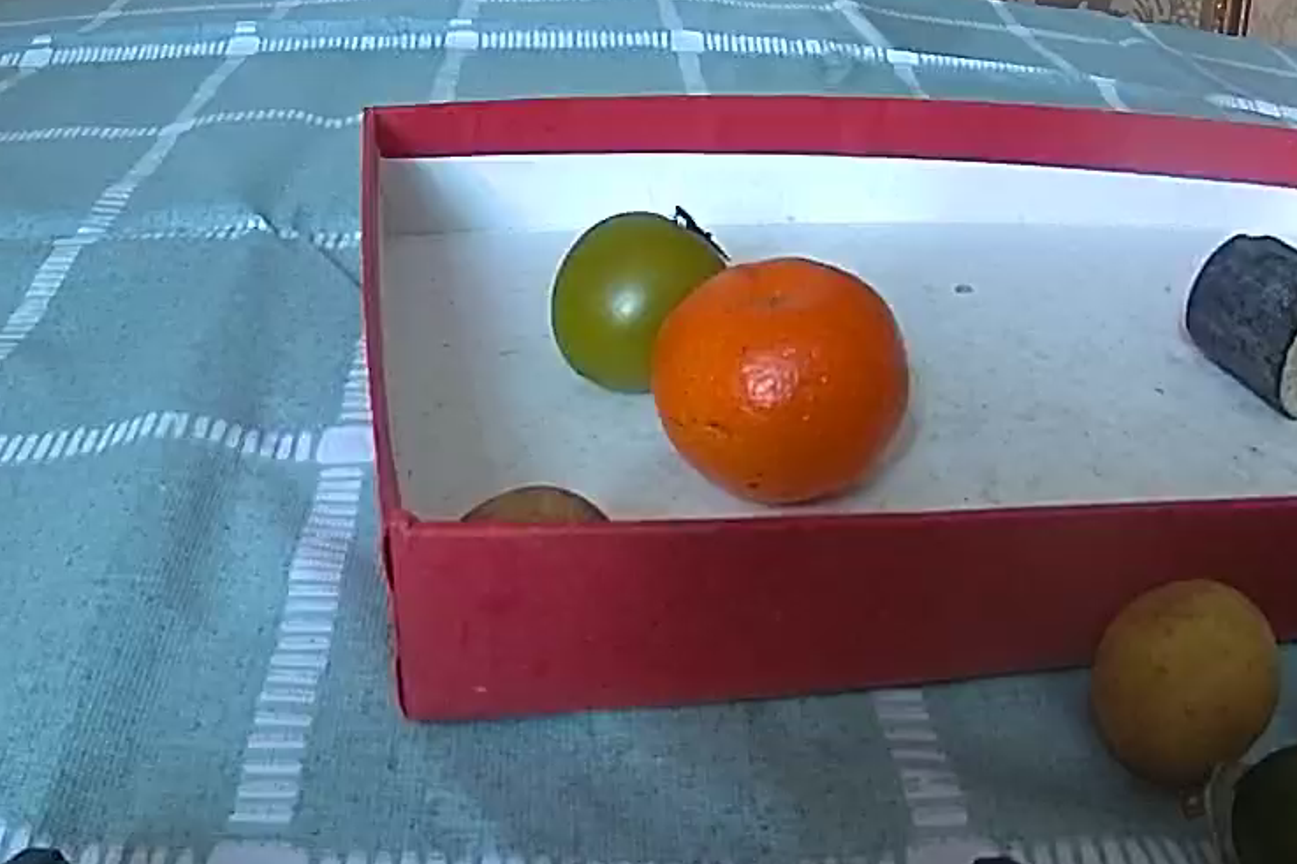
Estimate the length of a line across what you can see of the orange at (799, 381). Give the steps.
Physical span ≈ 4.3 cm
Endpoints: (652, 381), (908, 381)
Span in pixels = 908 − 652 = 256 px
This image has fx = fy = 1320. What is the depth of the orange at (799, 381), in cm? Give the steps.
Distance from the camera = focal length × physical span ÷ span in pixels = 1320 × 4.3 ÷ 256 = 22.2 cm
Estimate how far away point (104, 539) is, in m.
0.220
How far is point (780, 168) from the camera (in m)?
0.327
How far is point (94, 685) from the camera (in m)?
0.188
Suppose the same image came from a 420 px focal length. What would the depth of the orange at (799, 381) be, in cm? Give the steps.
Distance from the camera = focal length × physical span ÷ span in pixels = 420 × 4.3 ÷ 256 = 7.1 cm
